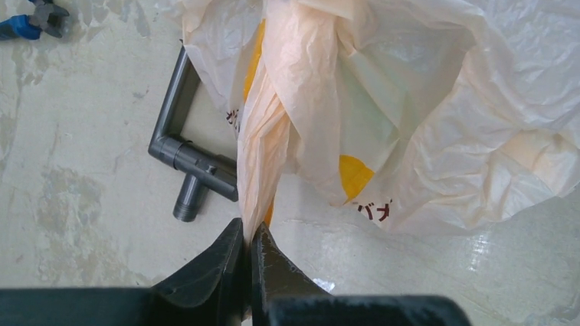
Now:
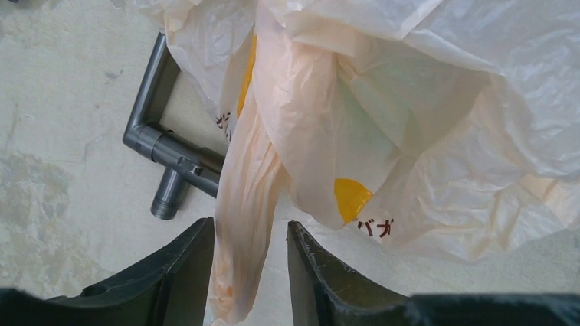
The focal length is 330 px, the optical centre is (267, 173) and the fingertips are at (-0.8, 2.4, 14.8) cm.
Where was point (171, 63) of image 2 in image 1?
[191, 77]
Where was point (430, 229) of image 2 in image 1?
[428, 200]
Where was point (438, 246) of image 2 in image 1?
[436, 217]
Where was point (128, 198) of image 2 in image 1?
[152, 204]
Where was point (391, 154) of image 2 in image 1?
[390, 135]
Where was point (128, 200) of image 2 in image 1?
[153, 207]
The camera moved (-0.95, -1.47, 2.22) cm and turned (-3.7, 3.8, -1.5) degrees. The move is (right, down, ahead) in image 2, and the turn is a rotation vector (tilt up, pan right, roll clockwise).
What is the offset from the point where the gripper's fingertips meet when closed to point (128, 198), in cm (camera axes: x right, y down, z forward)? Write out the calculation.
Same point in image 1: (152, 204)
Lens distortion: small
Corrected for the turn = (152, 204) rotated by (3.7, -3.8, 1.5) degrees = (127, 180)
Disparity in y = 180 - 198 = -18 px
Pixels from centre = 180 - 173 = 7 px
Depth = (focal length × move down - pixels from centre × move ahead) / disparity = (330 × (-1.47) - 7 × 2.22) / (-18) = (-485.1 - 15.54) / (-18) = -500.64 / (-18) = 27.8 cm
Right of the camera = (x - centre x) × depth / focal length = (128 - 267) × 27.8 / 330 = -11.7 cm
Down from the camera = (y - centre y) × depth / focal length = (198 - 173) × 27.8 / 330 = 2.1 cm
Offset = (right, down, depth) - fingertips = (-11.7, 2.1, 27.8) - (-0.8, 2.4, 14.8) = (-10.9, -0.3, 13.0) cm
Between the fingers? no
